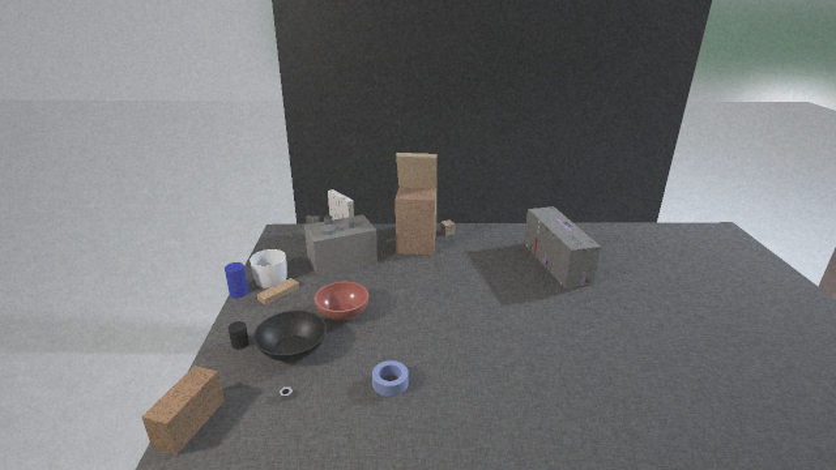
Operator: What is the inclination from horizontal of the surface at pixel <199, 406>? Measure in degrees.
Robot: 90
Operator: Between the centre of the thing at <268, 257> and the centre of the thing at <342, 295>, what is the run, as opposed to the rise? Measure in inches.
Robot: 7
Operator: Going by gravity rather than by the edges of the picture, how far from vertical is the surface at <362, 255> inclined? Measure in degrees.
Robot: 0
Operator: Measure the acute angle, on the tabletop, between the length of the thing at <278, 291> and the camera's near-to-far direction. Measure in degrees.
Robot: 40
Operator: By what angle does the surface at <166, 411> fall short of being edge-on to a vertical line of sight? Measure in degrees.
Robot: 89
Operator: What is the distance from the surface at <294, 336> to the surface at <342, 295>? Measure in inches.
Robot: 5
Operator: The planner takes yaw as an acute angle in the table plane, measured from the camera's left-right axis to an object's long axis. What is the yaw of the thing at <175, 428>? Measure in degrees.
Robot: 72
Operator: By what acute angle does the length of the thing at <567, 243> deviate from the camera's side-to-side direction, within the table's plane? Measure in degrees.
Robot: 76
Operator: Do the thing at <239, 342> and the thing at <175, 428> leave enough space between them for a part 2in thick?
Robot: Yes
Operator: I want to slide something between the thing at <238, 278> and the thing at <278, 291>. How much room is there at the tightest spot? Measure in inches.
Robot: 1
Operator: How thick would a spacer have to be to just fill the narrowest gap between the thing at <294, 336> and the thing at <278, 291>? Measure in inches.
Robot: 3
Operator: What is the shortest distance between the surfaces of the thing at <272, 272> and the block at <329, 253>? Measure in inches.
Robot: 2
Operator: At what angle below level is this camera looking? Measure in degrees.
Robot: 27
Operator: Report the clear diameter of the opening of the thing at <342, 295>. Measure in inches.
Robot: 3
